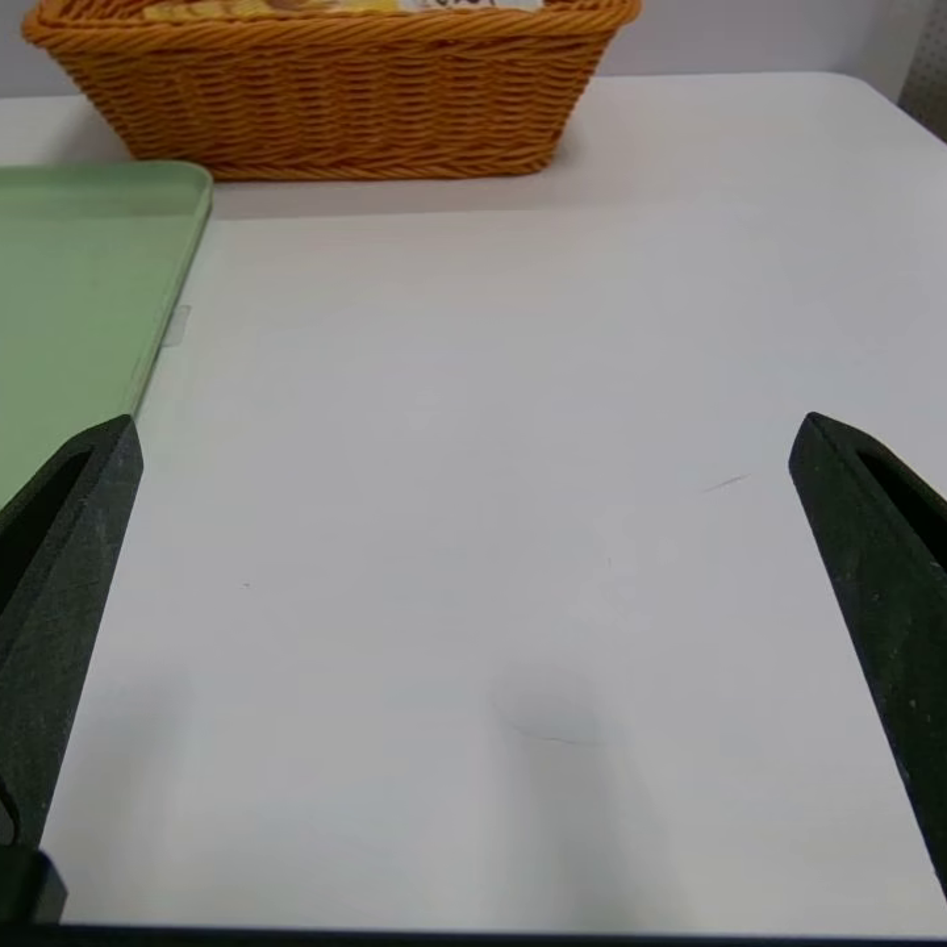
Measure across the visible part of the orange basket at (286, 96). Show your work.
Actual size ~ 24.0 cm
Edges: (82, 90), (582, 90)
Apparent size = 582 - 82 = 500 px
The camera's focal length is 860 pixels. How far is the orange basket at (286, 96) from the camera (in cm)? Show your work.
Distance from the camera = focal length * actual size / apparent size = 860 * 24.0 / 500 = 41.3 cm
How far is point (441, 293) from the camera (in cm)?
35.5
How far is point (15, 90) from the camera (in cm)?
57.9
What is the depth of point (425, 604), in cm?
23.7
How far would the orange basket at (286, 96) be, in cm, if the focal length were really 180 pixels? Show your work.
Distance from the camera = focal length * actual size / apparent size = 180 * 24.0 / 500 = 8.6 cm
